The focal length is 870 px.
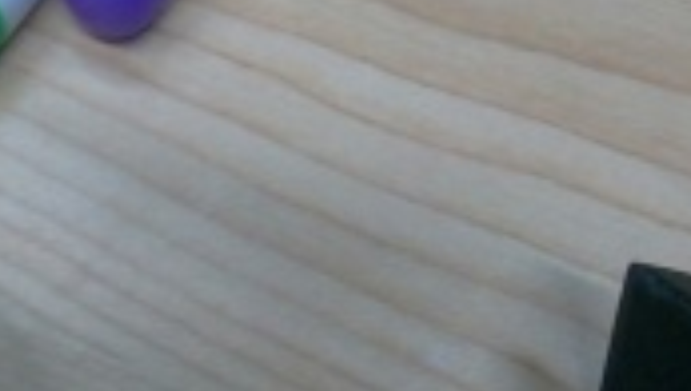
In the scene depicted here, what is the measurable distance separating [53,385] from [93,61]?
4.9 centimetres

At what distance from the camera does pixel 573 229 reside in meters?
0.124

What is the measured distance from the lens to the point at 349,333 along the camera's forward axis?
0.110m

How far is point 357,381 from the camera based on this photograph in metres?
0.107

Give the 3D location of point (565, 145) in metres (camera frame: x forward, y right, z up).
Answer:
(0.131, 0.030, 0.007)

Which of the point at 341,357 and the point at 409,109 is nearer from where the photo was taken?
the point at 341,357

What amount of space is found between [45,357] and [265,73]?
0.052 metres

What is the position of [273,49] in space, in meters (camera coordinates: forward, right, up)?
(0.131, -0.011, 0.021)

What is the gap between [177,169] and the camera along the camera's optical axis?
0.388ft

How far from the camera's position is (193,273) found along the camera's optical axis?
111mm

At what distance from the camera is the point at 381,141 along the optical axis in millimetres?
126

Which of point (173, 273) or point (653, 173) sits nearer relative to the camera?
point (173, 273)

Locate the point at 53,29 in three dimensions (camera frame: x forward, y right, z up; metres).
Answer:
(0.127, -0.043, 0.025)

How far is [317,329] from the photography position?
0.110m

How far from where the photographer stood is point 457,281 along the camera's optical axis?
117 mm

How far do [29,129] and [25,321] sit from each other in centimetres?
2.9

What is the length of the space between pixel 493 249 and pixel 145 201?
0.046 m

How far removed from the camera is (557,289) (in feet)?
0.389

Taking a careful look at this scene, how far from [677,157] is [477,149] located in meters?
0.028
